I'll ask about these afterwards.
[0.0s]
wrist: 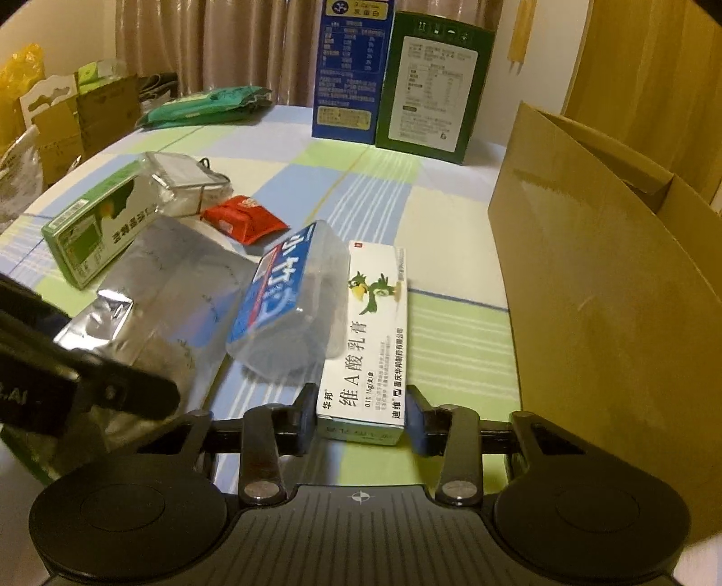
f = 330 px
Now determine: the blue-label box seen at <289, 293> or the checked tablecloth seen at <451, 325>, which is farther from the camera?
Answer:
The checked tablecloth is further.
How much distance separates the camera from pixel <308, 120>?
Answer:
That's 50.0 cm.
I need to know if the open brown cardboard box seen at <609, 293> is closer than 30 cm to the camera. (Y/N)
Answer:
Y
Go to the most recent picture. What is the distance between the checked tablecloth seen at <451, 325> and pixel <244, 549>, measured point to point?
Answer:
It's about 19.8 cm.
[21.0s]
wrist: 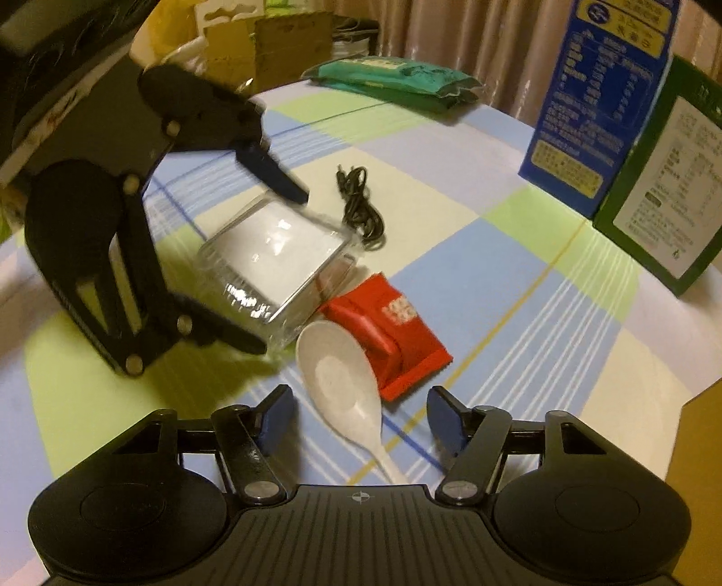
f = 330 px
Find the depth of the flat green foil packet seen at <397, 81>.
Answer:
The flat green foil packet seen at <397, 81> sits about 35.2 cm away.
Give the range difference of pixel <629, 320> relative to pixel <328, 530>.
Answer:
Approximately 16.1 cm.
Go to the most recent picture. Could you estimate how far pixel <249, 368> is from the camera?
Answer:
About 17.4 cm.
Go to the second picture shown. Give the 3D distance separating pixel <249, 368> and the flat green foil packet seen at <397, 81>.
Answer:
I'd say 38.2 cm.
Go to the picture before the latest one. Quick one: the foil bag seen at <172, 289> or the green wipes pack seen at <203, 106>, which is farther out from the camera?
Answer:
The green wipes pack, it's more distant.
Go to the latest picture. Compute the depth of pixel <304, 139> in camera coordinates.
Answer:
The depth is 31.4 cm.
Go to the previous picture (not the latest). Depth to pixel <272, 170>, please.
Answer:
That's 35.2 cm.
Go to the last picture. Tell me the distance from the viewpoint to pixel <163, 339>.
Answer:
It's 11.9 cm away.
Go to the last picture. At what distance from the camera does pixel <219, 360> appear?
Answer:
It's roughly 17.5 cm from the lens.
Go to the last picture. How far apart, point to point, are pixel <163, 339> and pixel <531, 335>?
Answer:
They're about 20.1 cm apart.
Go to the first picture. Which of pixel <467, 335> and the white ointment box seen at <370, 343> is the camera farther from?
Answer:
Pixel <467, 335>, it's more distant.
